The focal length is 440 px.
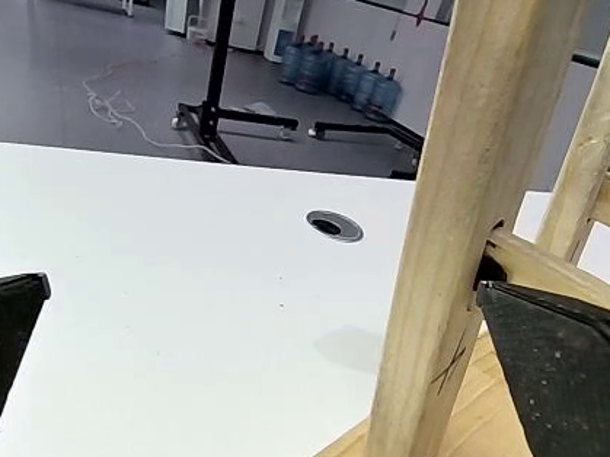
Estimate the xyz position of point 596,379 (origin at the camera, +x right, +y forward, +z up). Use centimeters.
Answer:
(4.2, 6.6, -2.2)

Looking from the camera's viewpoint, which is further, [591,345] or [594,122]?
[594,122]

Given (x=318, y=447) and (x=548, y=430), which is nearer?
(x=548, y=430)

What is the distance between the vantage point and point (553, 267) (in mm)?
107

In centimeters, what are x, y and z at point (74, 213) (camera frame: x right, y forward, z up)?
(-17.6, 32.8, 1.2)

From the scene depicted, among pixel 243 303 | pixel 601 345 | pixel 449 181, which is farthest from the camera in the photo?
pixel 243 303

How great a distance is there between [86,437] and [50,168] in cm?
27.1

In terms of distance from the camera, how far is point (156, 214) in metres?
0.359

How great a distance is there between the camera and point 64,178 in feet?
1.202

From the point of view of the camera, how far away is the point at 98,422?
7.48 inches

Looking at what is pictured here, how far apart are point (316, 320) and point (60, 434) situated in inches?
6.56

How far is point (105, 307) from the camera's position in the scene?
0.253 meters

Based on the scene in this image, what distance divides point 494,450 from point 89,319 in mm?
222

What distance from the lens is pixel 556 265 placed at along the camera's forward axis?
0.350ft

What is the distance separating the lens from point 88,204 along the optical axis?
1.127 ft

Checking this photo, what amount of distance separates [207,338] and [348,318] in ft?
0.347

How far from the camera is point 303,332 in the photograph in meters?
0.285

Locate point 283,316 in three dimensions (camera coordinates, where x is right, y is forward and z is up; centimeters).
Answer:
(-1.5, 29.4, -6.0)

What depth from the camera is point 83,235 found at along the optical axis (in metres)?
0.307

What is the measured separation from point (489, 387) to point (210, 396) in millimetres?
156

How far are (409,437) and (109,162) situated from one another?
36.8 centimetres

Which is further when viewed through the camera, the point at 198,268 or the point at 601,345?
the point at 198,268

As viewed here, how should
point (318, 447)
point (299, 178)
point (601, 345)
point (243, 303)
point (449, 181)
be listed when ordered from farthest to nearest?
point (299, 178) > point (243, 303) > point (318, 447) > point (449, 181) > point (601, 345)
